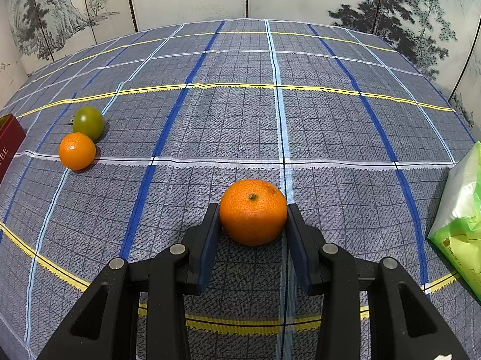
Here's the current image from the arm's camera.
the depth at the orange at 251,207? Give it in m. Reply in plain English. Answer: The orange at 251,207 sits 0.101 metres from the camera.
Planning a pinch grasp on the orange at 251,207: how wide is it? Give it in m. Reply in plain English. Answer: Width-wise, the orange at 251,207 comes in at 0.035 metres.
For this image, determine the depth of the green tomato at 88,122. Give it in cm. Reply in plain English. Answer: The green tomato at 88,122 sits 15.2 centimetres from the camera.
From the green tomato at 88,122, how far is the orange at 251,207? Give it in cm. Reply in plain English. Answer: Straight-line distance, the green tomato at 88,122 to the orange at 251,207: 17.4 centimetres.
